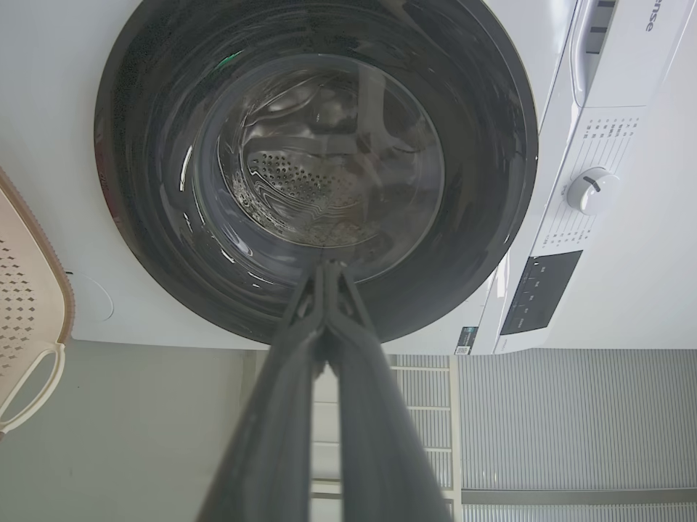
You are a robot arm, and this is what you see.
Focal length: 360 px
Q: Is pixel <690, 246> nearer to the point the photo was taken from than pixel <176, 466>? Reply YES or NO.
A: YES.
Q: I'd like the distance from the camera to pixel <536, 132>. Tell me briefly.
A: Roughly 367 mm from the viewpoint.
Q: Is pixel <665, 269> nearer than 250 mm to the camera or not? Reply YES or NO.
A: NO.
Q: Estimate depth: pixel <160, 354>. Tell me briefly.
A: Roughly 954 mm.
